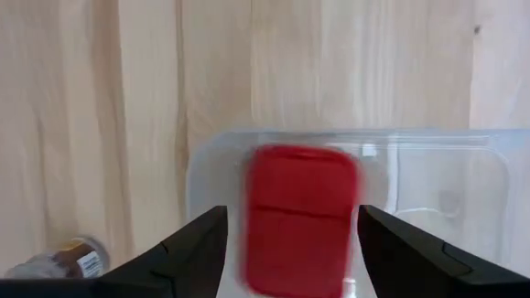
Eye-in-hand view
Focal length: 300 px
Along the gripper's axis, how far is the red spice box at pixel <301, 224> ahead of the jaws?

0.3 inches

